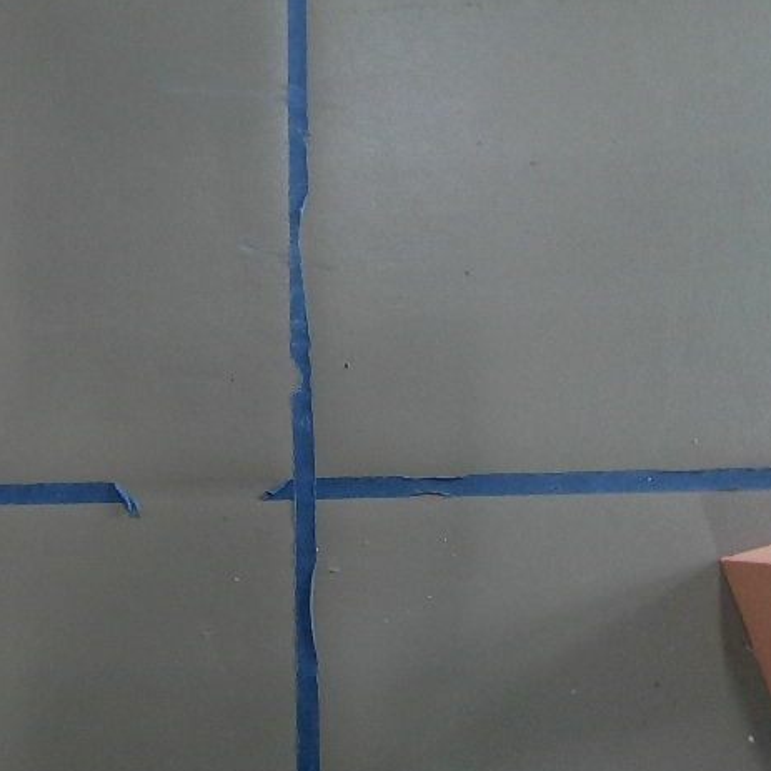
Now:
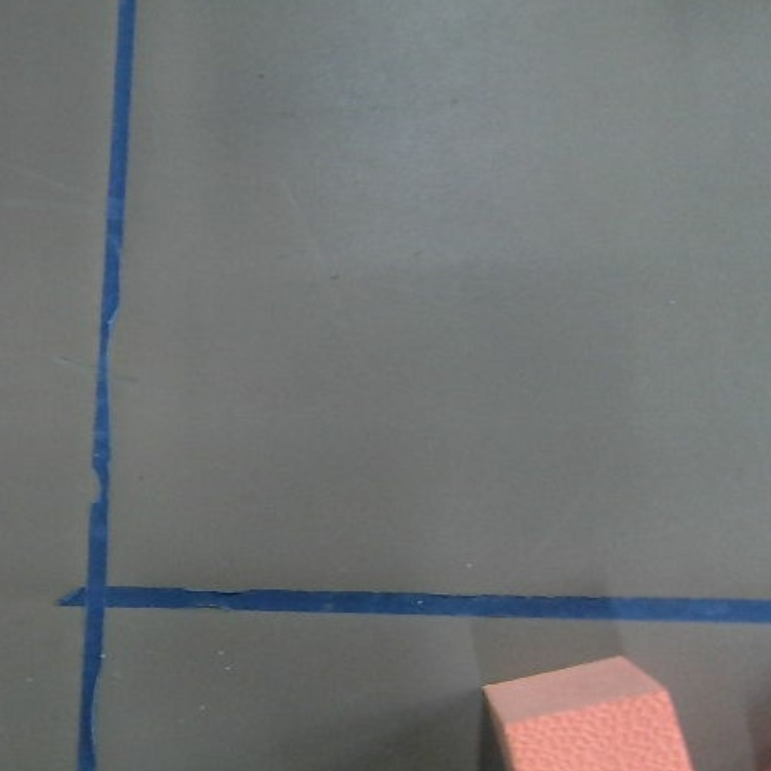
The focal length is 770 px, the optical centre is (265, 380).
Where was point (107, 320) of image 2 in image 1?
[297, 208]
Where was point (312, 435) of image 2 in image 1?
[524, 317]
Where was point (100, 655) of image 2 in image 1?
[313, 549]
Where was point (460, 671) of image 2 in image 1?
[695, 544]
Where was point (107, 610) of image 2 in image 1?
[317, 502]
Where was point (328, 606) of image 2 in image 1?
[555, 487]
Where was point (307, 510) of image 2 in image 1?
[524, 392]
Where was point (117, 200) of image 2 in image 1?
[300, 90]
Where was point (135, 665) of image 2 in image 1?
[352, 558]
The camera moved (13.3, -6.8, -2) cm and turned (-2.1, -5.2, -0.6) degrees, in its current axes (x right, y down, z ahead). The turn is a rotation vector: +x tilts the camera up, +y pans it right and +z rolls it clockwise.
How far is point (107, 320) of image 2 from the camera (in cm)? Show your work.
Match in image 1: (297, 208)
Lens distortion: small
With the camera's turn undone = (297, 208) rotated by (2.1, 5.2, 0.6) degrees = (370, 177)
Disparity in x = 370 - 107 = 263 px
Pixels from centre = 370 - 265 = 105 px
Depth = (focal length * move right - pixels from centre * move ahead) / disparity = (770 * 13.3 - 105 * (-2)) / 263 = (10241 - (-210)) / 263 = 10451 / 263 = 39.7 cm
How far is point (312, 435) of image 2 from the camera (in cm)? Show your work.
Match in image 1: (524, 317)
Lens distortion: small
With the camera's turn undone = (524, 317) rotated by (2.1, 5.2, 0.6) degrees = (606, 289)
Disparity in x = 606 - 312 = 294 px
Pixels from centre = 606 - 265 = 341 px
Depth = (focal length * move right - pixels from centre * move ahead) / disparity = (770 * 13.3 - 341 * (-2)) / 294 = (10241 - (-682)) / 294 = 10923 / 294 = 37.2 cm
